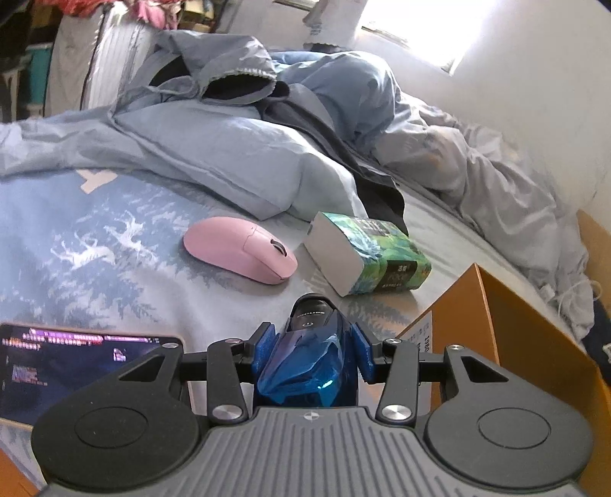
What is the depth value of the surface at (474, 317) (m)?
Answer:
about 0.150 m
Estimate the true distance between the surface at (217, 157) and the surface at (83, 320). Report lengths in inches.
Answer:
about 8.9 in
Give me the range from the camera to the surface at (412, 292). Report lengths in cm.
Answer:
about 32.4 cm
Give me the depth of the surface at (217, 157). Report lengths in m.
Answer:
about 0.297 m
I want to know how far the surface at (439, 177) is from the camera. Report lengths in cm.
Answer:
about 69.0 cm
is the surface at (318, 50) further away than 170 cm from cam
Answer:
no
